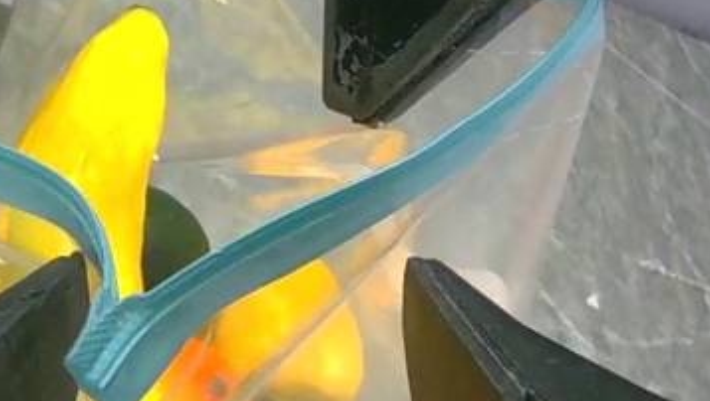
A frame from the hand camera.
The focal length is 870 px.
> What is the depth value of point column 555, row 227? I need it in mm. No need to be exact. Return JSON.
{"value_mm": 648}
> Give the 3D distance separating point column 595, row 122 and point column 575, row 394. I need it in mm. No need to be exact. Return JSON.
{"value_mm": 669}
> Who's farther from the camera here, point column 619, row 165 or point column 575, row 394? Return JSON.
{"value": "point column 619, row 165"}
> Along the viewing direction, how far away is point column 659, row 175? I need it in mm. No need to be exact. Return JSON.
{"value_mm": 733}
